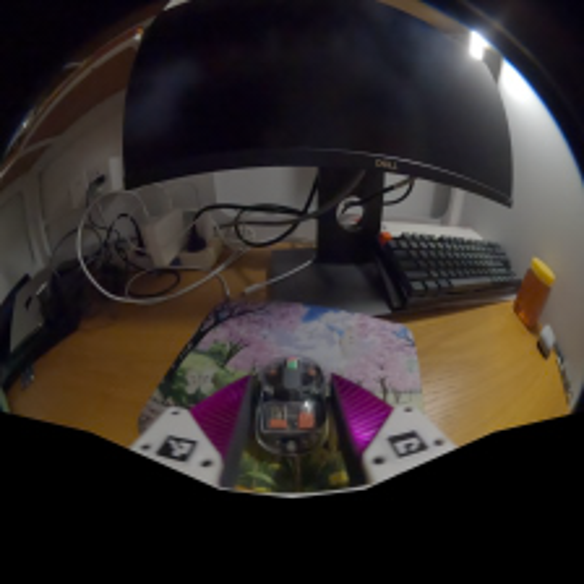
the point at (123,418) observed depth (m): 0.154
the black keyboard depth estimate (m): 0.296
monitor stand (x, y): (345,230)
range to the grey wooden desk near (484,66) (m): No grey wooden desk in this image.
